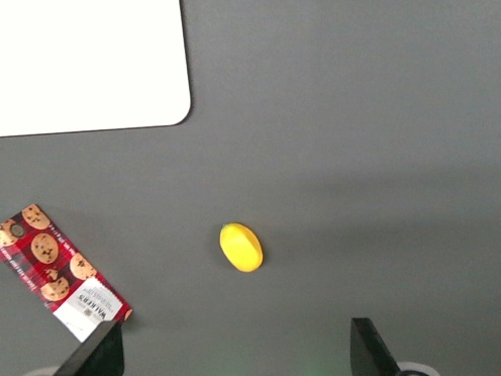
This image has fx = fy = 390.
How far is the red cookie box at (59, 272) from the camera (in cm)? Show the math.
True size ≈ 8.6 cm
Edges: (38, 294), (79, 254)
Apparent size = √((79 - 38)² + (294 - 254)²) = 57 px
Distance from the camera = focal length × true size / apparent size = 390 × 8.6 / 57 = 58.8 cm
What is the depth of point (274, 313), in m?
0.657
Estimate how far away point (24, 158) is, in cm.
59.3
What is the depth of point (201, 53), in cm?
53.8
